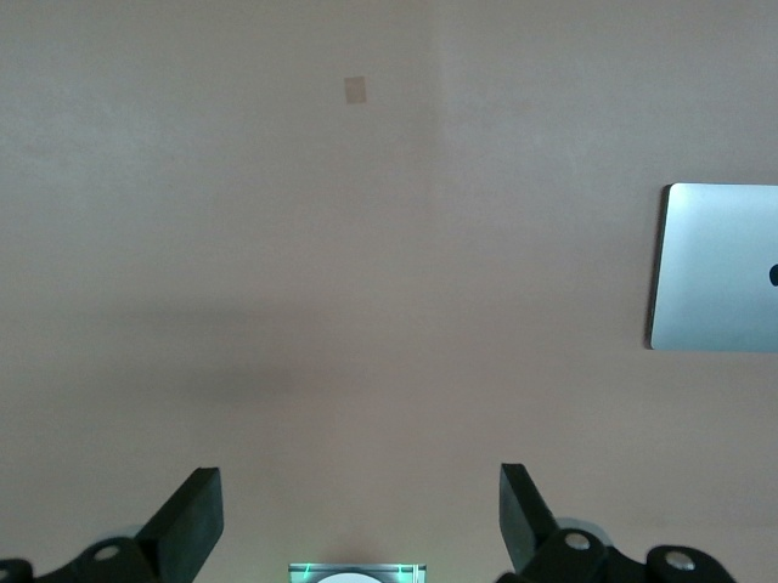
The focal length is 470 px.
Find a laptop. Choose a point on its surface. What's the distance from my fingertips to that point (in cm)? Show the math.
Where the fingertips would meet: pixel (363, 474), depth: about 16.4 cm
Laptop: pixel (714, 303), depth: about 59.3 cm
Ahead = object depth - fingertip depth = 59.3 - 16.4 = 42.9 cm
Right of the fingertips: about 41.9 cm
Down from the fingertips: about -5.4 cm
Distance = sqrt(ahead^2 + right^2 + down^2) = sqrt(42.9^2 + 41.9^2 + (-5.4)^2) = 60.2 cm
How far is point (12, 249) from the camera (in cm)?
58.7
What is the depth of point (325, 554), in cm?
66.6
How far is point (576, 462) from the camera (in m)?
0.639
